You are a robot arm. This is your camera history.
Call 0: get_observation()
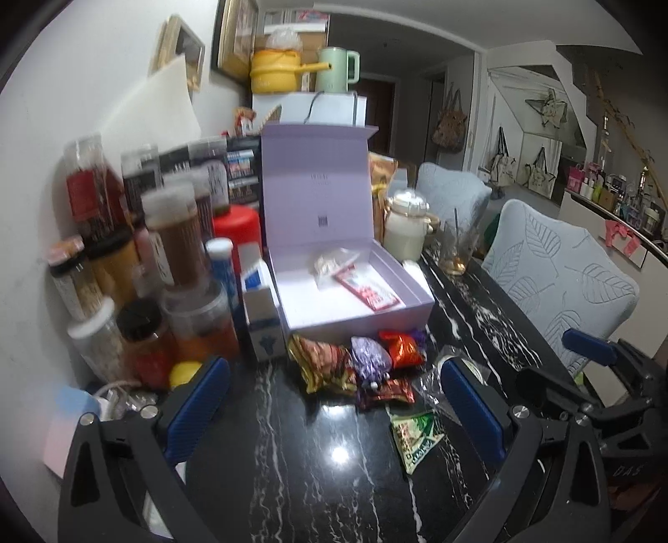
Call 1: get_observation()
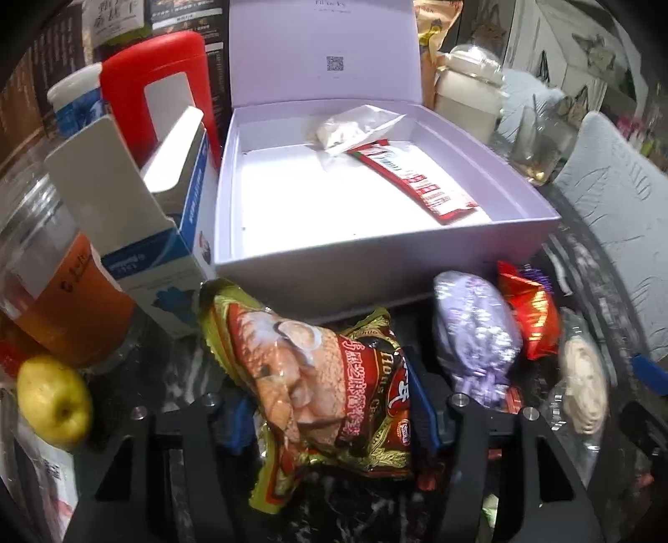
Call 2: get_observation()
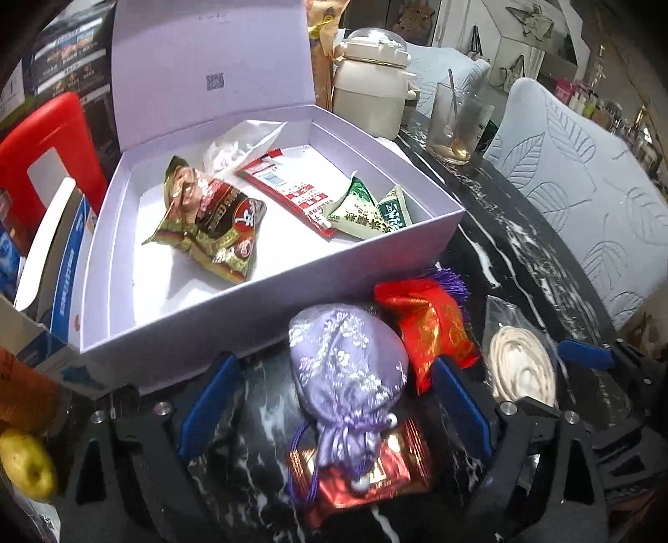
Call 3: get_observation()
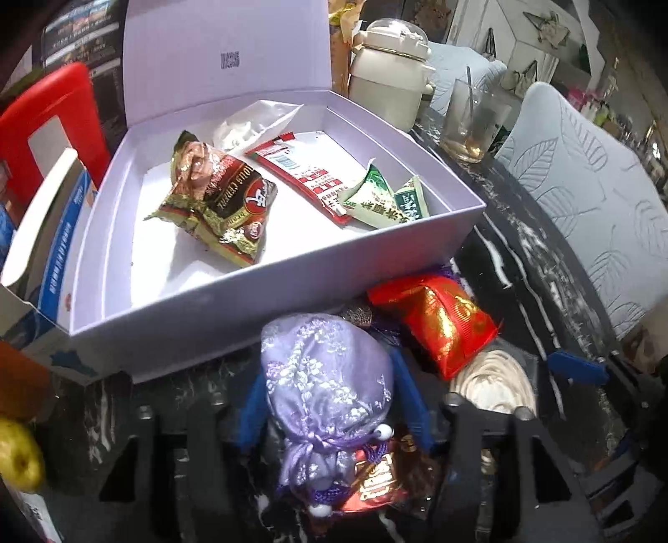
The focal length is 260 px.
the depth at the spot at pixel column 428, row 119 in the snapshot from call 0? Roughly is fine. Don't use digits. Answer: two hundred sixty-three centimetres
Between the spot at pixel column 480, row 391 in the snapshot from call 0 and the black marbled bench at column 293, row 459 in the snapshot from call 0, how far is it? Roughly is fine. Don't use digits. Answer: twenty-two centimetres
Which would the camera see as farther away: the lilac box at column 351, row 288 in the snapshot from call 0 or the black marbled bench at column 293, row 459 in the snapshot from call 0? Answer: the lilac box
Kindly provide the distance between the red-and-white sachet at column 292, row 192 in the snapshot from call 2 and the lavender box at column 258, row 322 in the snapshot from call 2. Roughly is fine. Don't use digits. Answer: thirteen centimetres
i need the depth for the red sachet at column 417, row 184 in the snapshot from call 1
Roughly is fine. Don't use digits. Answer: twenty-one centimetres
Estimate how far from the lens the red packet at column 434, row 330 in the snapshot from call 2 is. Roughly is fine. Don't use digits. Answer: twelve centimetres
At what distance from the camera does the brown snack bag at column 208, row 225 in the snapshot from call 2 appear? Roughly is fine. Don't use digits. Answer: thirteen centimetres
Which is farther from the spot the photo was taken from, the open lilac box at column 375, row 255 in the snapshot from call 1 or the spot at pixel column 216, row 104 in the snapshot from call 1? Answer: the spot at pixel column 216, row 104 in the snapshot from call 1
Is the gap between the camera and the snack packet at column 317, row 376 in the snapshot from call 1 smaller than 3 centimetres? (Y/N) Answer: N
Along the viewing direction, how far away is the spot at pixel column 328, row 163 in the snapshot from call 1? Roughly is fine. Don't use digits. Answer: twenty-three centimetres
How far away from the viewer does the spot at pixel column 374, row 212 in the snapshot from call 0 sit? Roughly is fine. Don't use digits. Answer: fifty-four centimetres
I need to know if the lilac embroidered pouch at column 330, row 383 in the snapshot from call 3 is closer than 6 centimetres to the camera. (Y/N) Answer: N
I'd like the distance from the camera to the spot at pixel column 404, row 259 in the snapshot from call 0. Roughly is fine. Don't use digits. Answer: fifty-five centimetres
